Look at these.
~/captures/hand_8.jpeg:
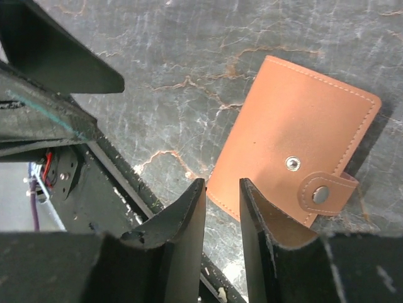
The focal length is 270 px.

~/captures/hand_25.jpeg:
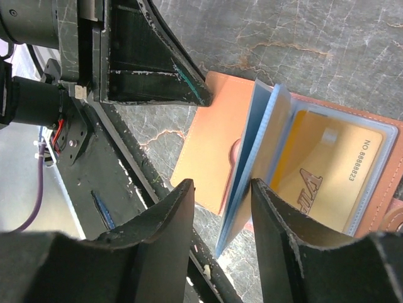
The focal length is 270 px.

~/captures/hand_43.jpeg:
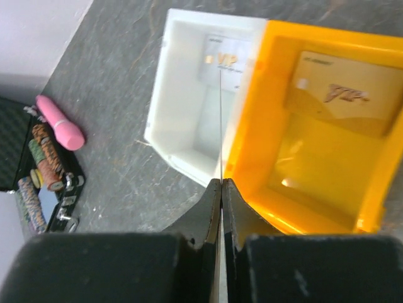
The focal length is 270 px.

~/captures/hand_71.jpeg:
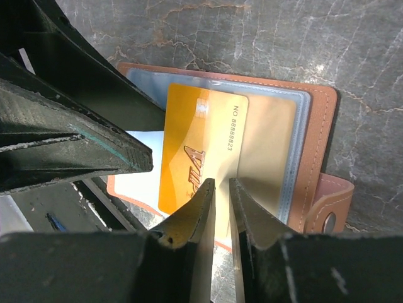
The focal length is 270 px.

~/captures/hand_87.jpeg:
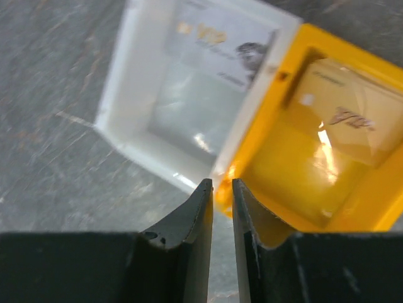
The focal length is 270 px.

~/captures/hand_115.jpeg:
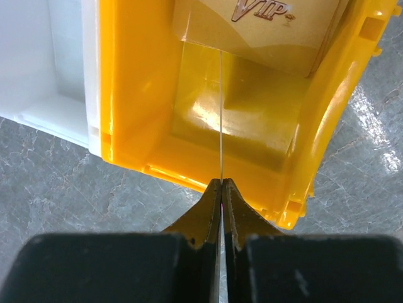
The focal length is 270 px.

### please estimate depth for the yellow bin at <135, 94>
165 mm

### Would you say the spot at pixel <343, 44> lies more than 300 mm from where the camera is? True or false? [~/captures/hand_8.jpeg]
false

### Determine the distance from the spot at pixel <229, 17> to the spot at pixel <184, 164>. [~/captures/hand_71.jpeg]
89 mm

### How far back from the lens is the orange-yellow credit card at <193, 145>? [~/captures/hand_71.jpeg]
163 mm

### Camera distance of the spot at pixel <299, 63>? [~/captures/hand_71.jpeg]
129 mm

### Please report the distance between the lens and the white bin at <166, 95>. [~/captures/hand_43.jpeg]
307 mm

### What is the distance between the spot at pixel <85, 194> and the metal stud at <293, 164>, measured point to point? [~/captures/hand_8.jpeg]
275 mm

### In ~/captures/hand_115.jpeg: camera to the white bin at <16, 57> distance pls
221 mm

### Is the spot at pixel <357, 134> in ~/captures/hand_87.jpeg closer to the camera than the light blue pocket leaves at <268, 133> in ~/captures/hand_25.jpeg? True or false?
false

